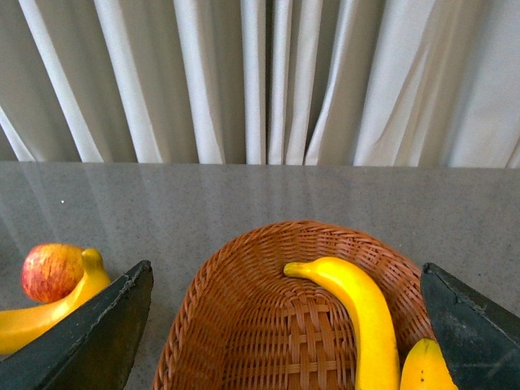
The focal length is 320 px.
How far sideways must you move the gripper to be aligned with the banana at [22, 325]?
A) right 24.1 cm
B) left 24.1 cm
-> B
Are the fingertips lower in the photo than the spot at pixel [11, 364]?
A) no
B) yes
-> A
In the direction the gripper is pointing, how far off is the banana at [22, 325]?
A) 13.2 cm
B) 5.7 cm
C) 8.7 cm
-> A
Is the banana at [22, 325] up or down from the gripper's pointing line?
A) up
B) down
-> B
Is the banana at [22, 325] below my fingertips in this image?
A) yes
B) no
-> A
